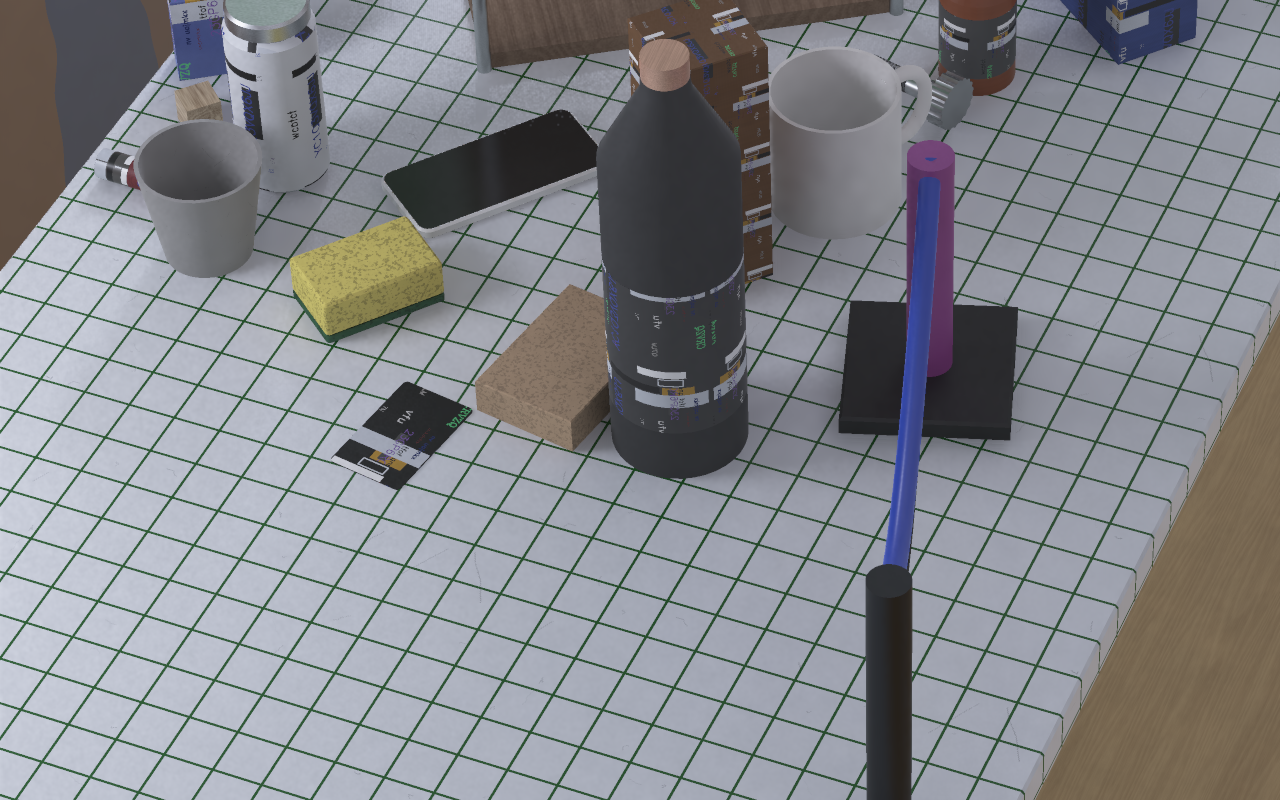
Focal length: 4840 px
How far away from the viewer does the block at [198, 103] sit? 3.32 m.
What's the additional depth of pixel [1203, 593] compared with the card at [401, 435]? 1.01 m.
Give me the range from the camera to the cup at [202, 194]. 3.25 m.
